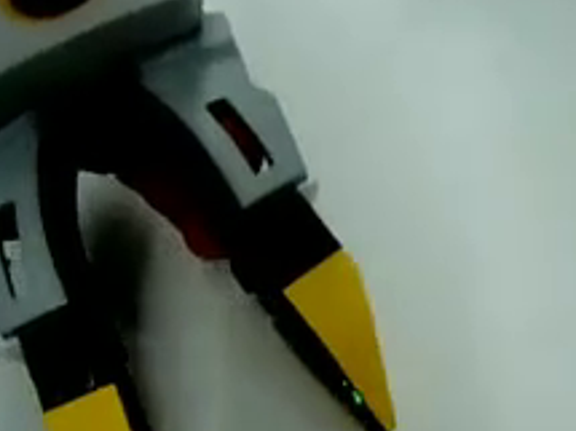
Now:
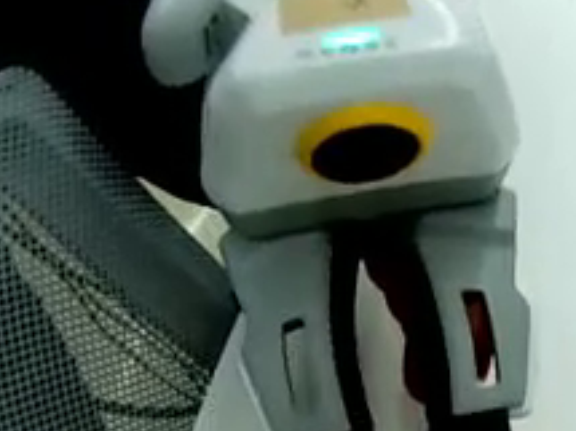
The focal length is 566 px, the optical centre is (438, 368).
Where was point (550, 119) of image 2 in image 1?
[326, 14]
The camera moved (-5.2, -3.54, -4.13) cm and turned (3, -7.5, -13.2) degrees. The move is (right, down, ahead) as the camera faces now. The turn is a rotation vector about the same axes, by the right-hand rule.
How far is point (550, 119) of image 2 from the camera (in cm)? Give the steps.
Match in image 1: (326, 14)
Lens distortion: too large to triangulate
Estimated depth: about 32.6 cm
